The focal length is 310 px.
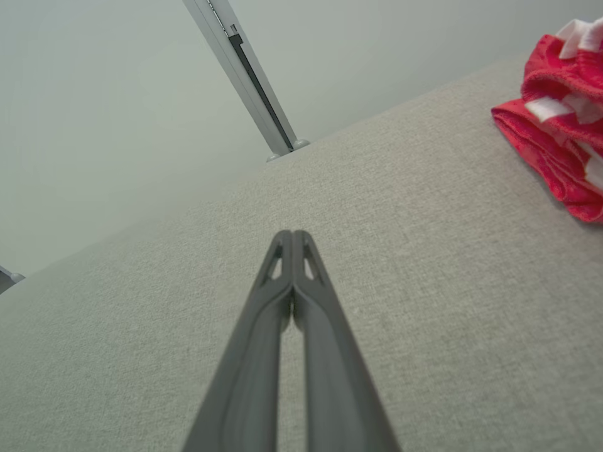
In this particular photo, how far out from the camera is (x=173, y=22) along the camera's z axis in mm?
548

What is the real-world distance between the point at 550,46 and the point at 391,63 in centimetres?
45.7

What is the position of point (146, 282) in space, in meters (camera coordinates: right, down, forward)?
(-0.157, 0.056, 0.307)

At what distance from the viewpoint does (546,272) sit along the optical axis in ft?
0.509

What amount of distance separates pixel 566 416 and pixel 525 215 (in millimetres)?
107

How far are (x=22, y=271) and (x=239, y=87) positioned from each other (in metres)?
0.906

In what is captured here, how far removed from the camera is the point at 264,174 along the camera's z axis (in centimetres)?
38.5

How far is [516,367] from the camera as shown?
13.3 centimetres

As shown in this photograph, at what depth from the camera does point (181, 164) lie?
28.13 inches

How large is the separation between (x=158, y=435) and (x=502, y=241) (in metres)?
0.231

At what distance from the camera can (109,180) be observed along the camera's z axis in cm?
73.2

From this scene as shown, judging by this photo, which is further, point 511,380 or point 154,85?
point 154,85

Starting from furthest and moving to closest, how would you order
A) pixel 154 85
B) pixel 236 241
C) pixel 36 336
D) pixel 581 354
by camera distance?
1. pixel 154 85
2. pixel 36 336
3. pixel 236 241
4. pixel 581 354

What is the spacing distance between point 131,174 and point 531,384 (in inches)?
31.67

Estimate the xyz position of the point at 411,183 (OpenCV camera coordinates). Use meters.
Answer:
(0.085, -0.033, 0.242)

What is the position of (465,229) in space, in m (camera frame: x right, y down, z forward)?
(0.101, 0.002, 0.192)

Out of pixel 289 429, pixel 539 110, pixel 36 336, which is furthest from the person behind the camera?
pixel 36 336

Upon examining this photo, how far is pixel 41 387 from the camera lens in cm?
26.0

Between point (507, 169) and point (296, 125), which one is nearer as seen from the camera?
point (507, 169)

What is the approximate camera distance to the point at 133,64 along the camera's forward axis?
23.03 inches

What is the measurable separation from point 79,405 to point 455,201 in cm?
31.2

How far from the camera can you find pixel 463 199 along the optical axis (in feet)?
0.687

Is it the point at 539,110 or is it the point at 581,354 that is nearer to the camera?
the point at 581,354
